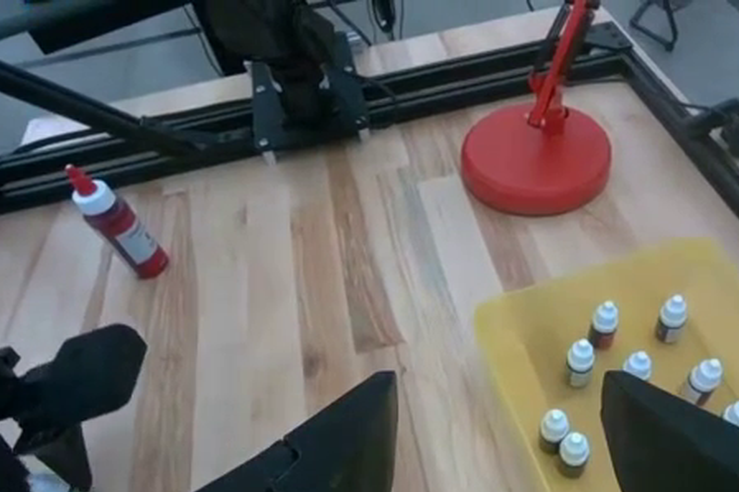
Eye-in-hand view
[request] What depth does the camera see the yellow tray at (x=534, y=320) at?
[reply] 43.5 centimeters
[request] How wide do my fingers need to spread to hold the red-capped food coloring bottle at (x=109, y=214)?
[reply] 3.3 centimeters
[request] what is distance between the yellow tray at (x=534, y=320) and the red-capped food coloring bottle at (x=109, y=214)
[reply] 36.0 centimeters
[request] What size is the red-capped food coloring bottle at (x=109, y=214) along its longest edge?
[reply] 11.5 centimeters
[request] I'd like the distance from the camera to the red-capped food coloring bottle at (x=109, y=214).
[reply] 43.9 centimeters
